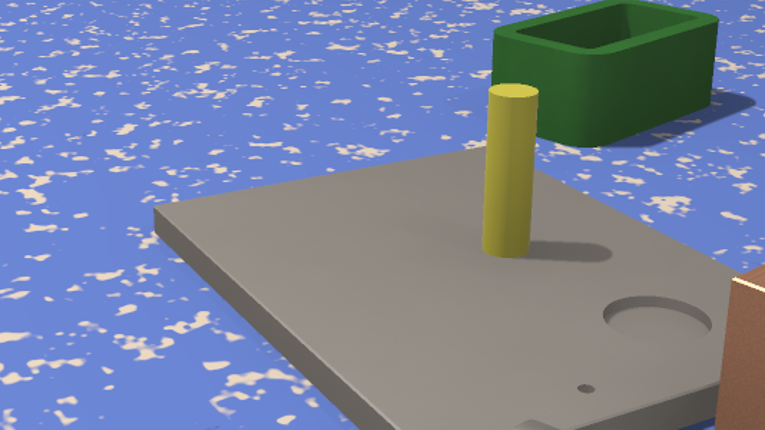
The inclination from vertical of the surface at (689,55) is 0 degrees.
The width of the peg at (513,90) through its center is 14 mm.
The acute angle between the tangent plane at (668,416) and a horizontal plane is 90 degrees.
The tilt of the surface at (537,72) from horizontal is 90 degrees.
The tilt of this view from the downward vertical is 68 degrees.
